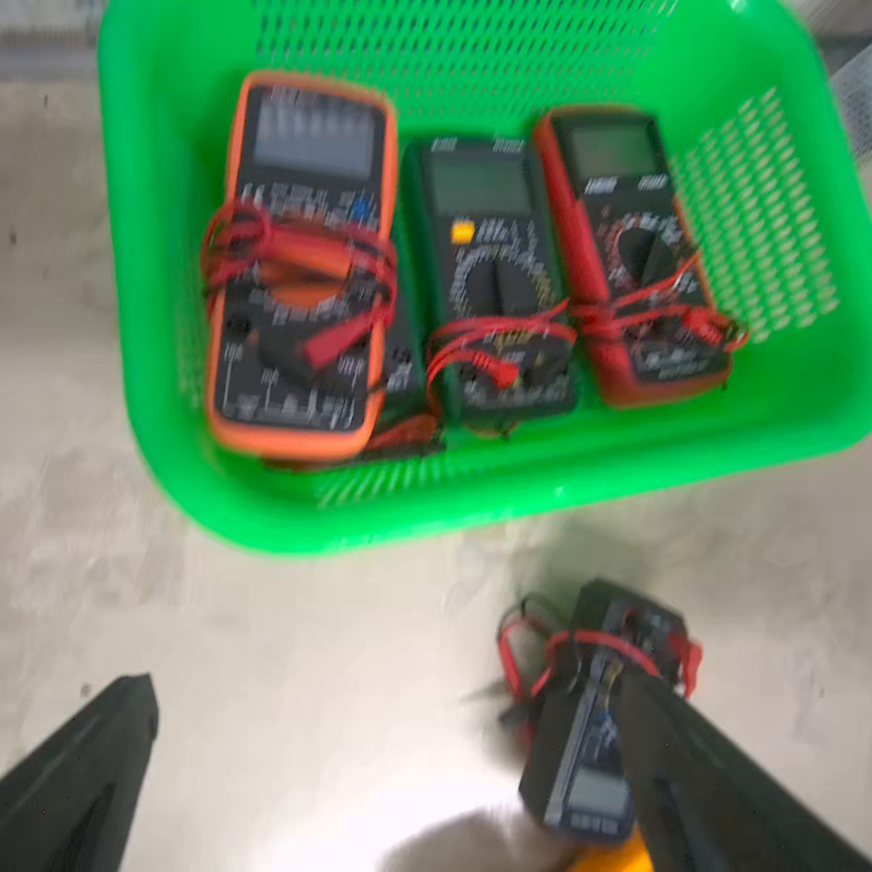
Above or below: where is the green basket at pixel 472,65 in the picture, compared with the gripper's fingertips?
Above.
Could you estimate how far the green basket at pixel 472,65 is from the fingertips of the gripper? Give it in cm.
31.0
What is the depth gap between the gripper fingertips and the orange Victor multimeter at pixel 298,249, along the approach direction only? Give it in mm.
154
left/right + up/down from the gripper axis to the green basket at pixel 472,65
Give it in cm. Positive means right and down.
(4.5, -13.4)
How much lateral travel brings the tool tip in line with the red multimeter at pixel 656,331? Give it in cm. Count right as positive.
15.3
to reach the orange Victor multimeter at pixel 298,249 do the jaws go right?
Nope.
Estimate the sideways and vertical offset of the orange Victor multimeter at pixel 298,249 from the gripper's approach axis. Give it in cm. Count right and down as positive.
(-4.1, -5.6)
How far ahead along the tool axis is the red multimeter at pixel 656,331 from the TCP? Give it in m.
0.215
